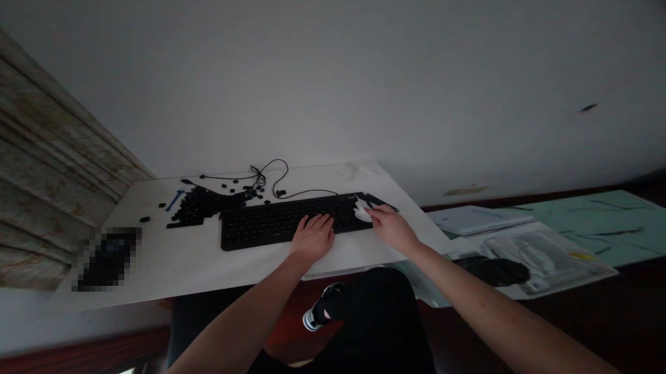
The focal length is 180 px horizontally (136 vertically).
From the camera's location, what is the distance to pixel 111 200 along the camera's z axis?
15.37 inches

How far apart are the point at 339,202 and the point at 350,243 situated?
148mm

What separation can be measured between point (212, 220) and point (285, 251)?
227 millimetres

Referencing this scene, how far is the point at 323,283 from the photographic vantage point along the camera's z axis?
108.5 cm

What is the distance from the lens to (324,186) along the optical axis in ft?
1.951

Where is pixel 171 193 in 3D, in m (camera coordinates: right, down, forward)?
(-0.496, 0.028, 0.471)

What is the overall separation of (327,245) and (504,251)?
64.4cm

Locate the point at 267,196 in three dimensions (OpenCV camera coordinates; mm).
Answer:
(-203, 39, 534)

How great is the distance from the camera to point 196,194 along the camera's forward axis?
1.597 ft

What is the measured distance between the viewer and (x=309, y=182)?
59.6cm

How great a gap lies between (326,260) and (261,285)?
0.613 feet

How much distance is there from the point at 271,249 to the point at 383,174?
0.485 metres

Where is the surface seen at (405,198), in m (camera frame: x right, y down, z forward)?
(0.216, 0.046, 0.623)

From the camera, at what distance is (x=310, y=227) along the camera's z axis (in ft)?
1.416

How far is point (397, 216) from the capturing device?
43.3 cm

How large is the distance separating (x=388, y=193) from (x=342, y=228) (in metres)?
0.222

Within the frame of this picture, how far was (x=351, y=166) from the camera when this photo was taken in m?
0.676

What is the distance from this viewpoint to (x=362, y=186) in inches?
24.40
